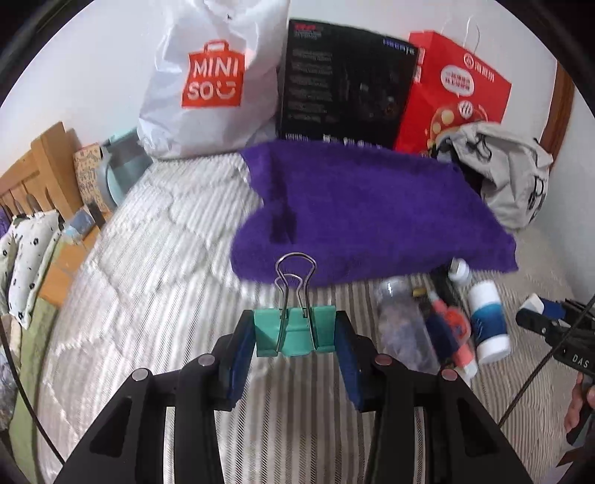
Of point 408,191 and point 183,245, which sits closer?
point 183,245

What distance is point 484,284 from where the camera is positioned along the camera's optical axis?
0.554 ft

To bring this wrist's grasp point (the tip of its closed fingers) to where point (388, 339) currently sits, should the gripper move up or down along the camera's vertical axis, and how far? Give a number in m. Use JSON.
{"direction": "down", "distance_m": 0.026}

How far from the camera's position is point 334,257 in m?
0.171

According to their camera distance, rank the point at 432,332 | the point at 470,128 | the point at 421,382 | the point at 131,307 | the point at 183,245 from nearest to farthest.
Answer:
the point at 421,382 → the point at 432,332 → the point at 131,307 → the point at 183,245 → the point at 470,128

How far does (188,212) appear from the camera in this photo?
9.72 inches

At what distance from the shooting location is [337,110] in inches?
12.53

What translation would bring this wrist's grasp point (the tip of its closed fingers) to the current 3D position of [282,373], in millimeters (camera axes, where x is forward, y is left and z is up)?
(15, 8, -46)

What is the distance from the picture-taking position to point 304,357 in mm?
155

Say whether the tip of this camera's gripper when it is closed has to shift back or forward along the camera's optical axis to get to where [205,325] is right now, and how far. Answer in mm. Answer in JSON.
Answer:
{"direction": "forward", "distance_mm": 34}

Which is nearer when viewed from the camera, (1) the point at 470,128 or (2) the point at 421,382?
(2) the point at 421,382

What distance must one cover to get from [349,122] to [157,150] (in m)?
0.329

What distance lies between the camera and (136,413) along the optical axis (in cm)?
4.3

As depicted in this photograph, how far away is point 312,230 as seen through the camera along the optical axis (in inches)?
9.06

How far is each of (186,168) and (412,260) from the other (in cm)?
33.5

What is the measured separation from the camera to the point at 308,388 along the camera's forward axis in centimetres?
14.0

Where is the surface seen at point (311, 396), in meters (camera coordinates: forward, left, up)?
(0.136, -0.012, -0.095)

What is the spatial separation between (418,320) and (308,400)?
3.81 inches

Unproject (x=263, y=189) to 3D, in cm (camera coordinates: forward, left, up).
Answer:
(21.4, 3.0, 6.7)

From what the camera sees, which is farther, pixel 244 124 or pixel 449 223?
pixel 244 124

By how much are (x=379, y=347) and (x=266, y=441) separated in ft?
0.356

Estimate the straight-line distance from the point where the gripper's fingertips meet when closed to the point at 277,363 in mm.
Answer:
46

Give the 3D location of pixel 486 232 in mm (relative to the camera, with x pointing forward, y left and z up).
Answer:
(251, -289, 39)

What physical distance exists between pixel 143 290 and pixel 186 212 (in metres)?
0.109

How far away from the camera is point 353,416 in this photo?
0.126 m

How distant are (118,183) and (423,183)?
0.553 metres

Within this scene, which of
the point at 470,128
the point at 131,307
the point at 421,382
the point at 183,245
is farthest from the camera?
the point at 470,128
